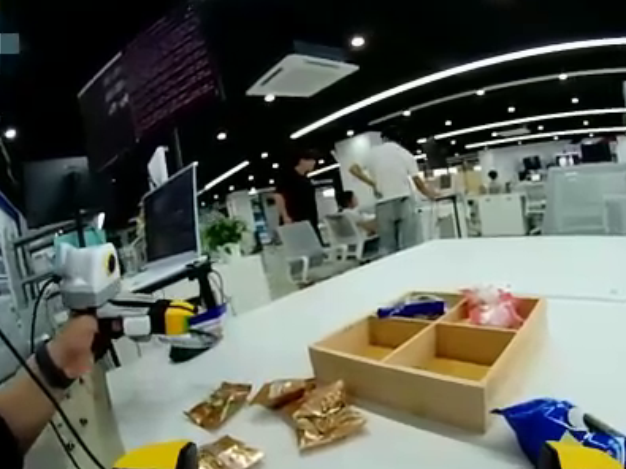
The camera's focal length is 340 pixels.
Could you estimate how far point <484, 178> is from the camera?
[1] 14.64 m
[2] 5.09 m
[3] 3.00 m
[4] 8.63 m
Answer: [2]
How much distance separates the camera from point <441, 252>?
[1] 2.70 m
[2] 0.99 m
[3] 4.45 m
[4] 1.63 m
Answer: [2]
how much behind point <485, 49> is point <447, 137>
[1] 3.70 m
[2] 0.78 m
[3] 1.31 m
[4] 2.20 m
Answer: [4]
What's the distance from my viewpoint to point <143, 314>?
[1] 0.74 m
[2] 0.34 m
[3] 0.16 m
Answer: [2]
